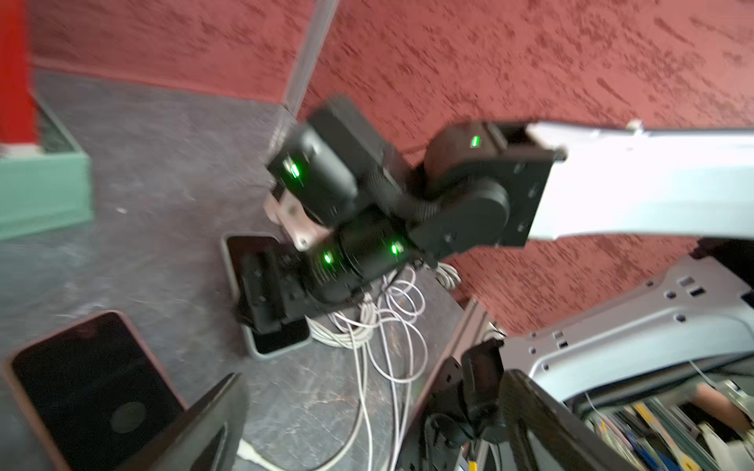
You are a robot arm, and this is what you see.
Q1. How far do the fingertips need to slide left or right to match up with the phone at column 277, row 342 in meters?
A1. Probably 0.106 m left.

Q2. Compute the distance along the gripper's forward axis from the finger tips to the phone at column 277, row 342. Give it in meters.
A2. Around 0.145 m forward.

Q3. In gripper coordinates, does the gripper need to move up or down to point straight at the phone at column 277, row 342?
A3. It's down in the gripper's frame.

